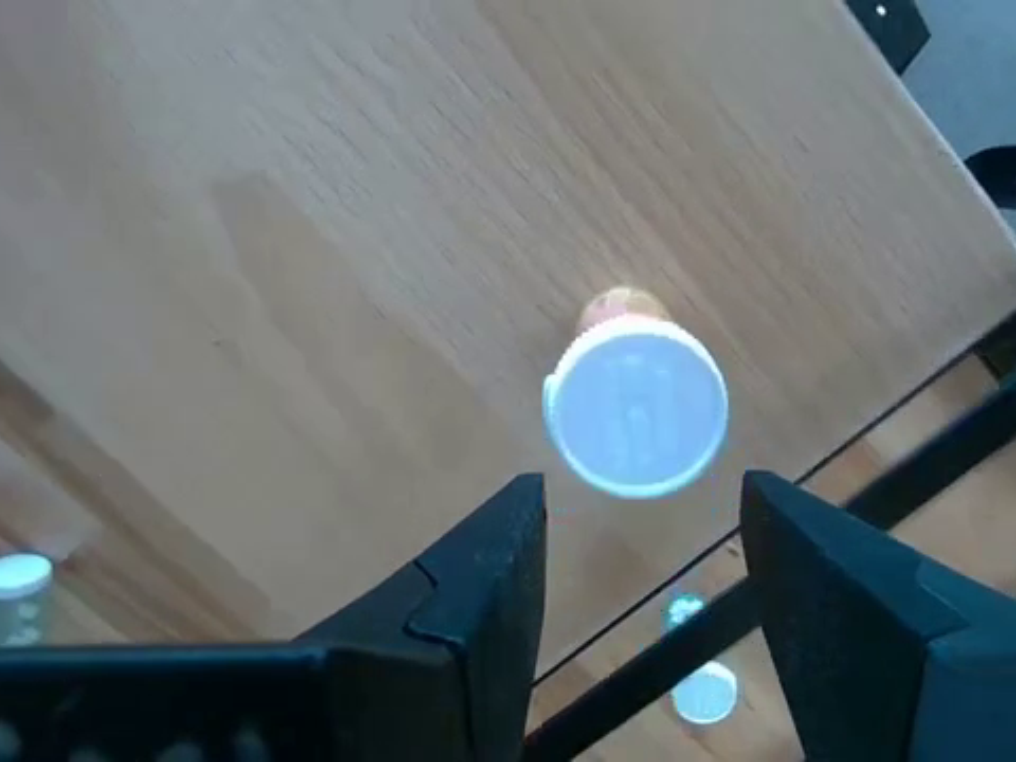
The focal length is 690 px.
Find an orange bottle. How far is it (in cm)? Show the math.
Location: (633, 403)
Opposite edges: (569, 468), (694, 338)
Apparent size = √((694 − 569)² + (468 − 338)²) = 180 px
Physical size ≈ 2.6 cm
Depth = focal length × physical size / apparent size = 690 × 2.6 / 180 = 10.0 cm
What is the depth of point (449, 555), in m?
0.075
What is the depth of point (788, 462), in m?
0.167
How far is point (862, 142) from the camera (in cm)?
14.8
